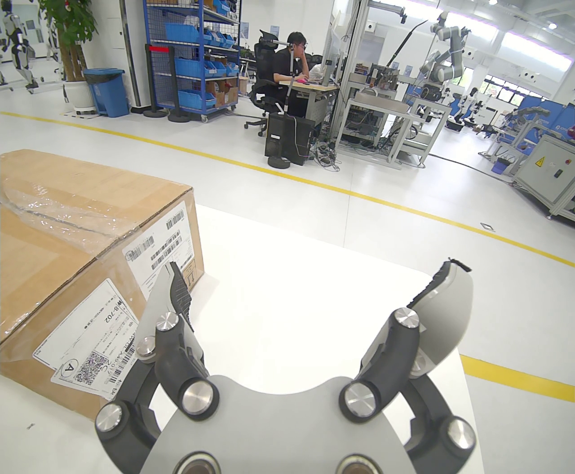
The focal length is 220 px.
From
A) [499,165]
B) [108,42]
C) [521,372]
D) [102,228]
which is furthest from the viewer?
[499,165]

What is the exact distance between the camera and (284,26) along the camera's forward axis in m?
3.81

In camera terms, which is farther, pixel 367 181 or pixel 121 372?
pixel 367 181

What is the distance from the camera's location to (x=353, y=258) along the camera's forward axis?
458 mm

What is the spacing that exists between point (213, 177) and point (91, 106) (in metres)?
2.62

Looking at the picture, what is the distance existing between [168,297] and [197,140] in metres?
2.86

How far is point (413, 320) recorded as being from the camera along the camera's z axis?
0.242 ft

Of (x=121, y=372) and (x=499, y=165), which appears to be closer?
(x=121, y=372)

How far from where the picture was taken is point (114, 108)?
9.066 ft

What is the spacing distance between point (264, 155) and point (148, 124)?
67.43 inches

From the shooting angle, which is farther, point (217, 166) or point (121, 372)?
point (217, 166)

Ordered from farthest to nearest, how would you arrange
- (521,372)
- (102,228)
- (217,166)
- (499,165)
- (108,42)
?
(499,165) → (108,42) → (217,166) → (521,372) → (102,228)

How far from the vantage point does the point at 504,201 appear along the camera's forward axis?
2.42 m

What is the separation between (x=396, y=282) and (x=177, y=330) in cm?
43.4

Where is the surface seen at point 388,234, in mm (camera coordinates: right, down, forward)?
(785, -72, 1631)

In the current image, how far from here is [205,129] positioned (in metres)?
2.81

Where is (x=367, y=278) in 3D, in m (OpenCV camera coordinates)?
(0.161, 0.068, 0.424)

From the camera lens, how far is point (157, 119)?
2.92 m

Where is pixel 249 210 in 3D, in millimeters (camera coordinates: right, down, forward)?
(-260, -237, 1605)

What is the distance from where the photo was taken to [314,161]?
2452mm

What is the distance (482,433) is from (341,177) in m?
2.03

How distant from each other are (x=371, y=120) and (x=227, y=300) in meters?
3.90

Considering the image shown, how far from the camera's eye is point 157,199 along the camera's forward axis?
247 mm
